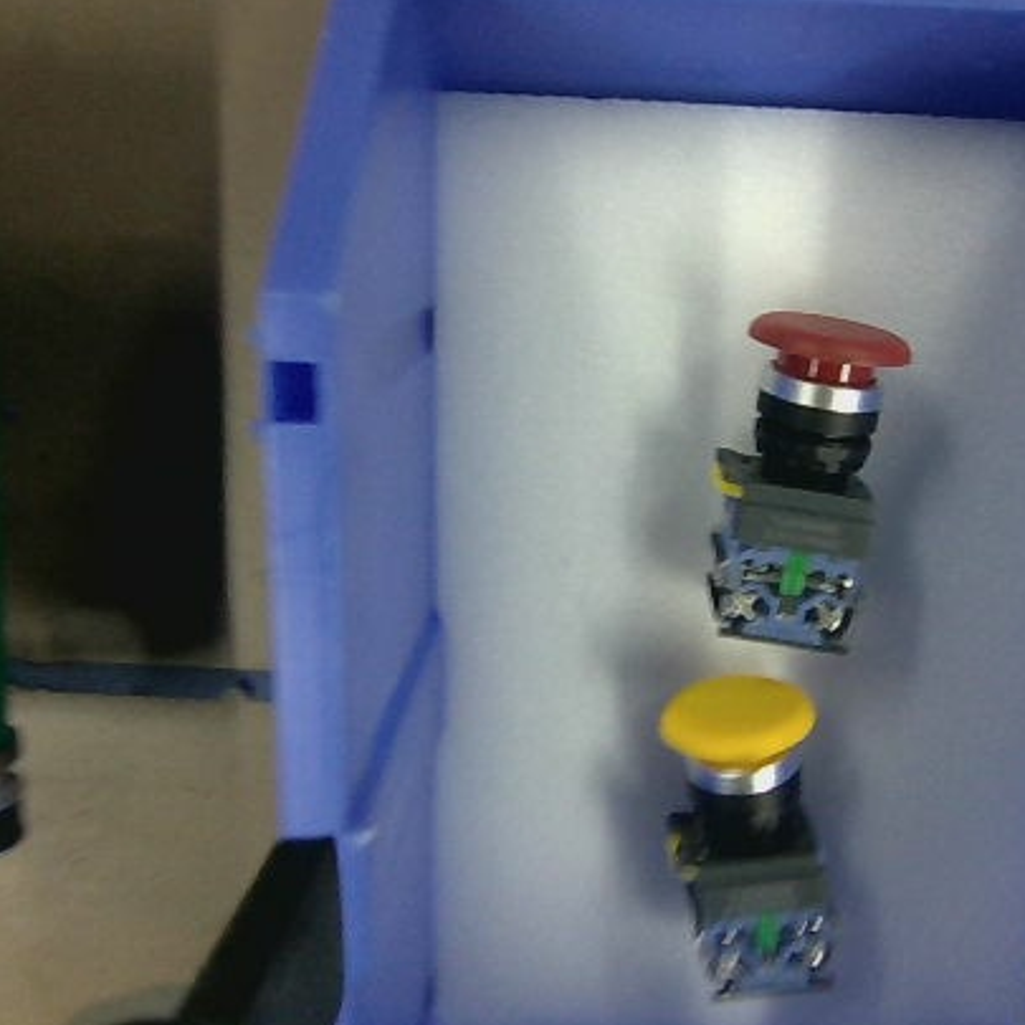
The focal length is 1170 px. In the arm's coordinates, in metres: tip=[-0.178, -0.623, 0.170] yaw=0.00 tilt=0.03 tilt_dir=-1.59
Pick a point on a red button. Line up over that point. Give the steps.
Red button: pixel (821, 347)
Spot straight below the gripper: (651, 571)
Offset right in the image ≈ 0.042 m
Offset up in the image ≈ 0.063 m
Image right, in the arm's axes = (cos(yaw), sin(yaw)) = (cos(0.00), sin(0.00)) = (1.000, 0.000)
Image up, in the arm's axes = (-sin(yaw), cos(yaw)) = (0.000, 1.000)
Move = offset right × image right + offset up × image up = 0.042 × (1.000, 0.000) + 0.063 × (0.000, 1.000) = (0.042, 0.063) m
Goal = tip + move = (-0.178, -0.623) + (0.042, 0.063) = (-0.136, -0.560) m
Length of the move = √(0.042² + 0.063²) = 0.076 m
Lined up to begin with (within 0.02 m)? 0.076 ≥ 0.02, so no
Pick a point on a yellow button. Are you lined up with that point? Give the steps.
Yellow button: pixel (737, 725)
Spot straight below the gripper: (651, 571)
Offset right in the image ≈ 0.022 m
Offset up in the image ≈ -0.038 m
Image right, in the arm's axes = (cos(yaw), sin(yaw)) = (cos(0.00), sin(0.00)) = (1.000, 0.000)
Image up, in the arm's axes = (-sin(yaw), cos(yaw)) = (0.000, 1.000)
Move = offset right × image right + offset up × image up = 0.022 × (1.000, 0.000) + (-0.038) × (0.000, 1.000) = (0.022, -0.038) m
Goal = tip + move = (-0.178, -0.623) + (0.022, -0.038) = (-0.156, -0.661) m
Length of the move = √(0.022² + (-0.038)²) = 0.044 m
Lined up (within 0.02 m)? 0.044 ≥ 0.02, so no
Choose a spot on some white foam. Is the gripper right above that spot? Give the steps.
White foam: pixel (618, 234)
Spot straight below the gripper: (651, 571)
Offset right in the image ≈ -0.007 m
Offset up in the image ≈ 0.093 m
Image right, in the arm's axes = (cos(yaw), sin(yaw)) = (cos(0.00), sin(0.00)) = (1.000, 0.000)
Image up, in the arm's axes = (-sin(yaw), cos(yaw)) = (0.000, 1.000)
Move = offset right × image right + offset up × image up = -0.007 × (1.000, 0.000) + 0.093 × (0.000, 1.000) = (-0.007, 0.093) m
Goal = tip + move = (-0.178, -0.623) + (-0.007, 0.093) = (-0.185, -0.530) m
Length of the move = √((-0.007)² + 0.093²) = 0.093 m
Lined up (within 0.02 m)? 0.093 ≥ 0.02, so no
